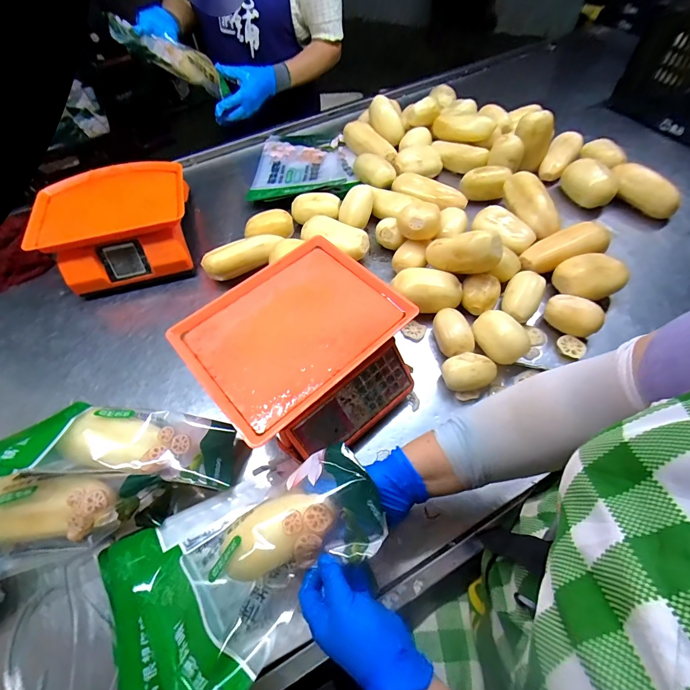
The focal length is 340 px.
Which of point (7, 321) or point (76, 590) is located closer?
point (76, 590)

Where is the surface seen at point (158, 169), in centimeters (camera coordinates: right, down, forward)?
(-39.8, -37.5, 73.0)

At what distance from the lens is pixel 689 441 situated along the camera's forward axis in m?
0.188

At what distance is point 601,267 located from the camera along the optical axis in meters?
0.624

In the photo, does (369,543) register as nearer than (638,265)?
Yes

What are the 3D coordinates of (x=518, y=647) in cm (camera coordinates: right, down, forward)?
(15.9, 27.6, 31.2)

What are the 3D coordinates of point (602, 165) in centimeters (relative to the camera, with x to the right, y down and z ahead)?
(59.4, -41.4, 78.9)

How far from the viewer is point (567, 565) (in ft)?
0.696

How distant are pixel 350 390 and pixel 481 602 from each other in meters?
0.305

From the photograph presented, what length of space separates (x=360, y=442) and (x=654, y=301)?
0.652m

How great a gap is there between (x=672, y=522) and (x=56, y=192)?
0.995 metres

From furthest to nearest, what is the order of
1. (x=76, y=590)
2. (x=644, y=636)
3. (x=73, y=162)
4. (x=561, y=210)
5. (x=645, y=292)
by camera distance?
(x=73, y=162) > (x=561, y=210) > (x=645, y=292) > (x=76, y=590) > (x=644, y=636)

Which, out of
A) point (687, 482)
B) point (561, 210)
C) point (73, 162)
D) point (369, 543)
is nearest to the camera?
point (687, 482)

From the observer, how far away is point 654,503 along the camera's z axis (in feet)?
0.623

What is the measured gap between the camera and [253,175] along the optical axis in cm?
92.6

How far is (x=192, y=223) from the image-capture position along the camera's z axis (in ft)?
2.761

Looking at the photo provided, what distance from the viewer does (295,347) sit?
0.487 m

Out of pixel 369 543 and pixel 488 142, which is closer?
pixel 369 543

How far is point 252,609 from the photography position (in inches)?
14.39

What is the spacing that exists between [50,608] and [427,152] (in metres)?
1.087

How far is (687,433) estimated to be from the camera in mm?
192

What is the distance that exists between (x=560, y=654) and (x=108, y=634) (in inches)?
19.71

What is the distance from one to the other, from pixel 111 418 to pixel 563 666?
1.838 ft
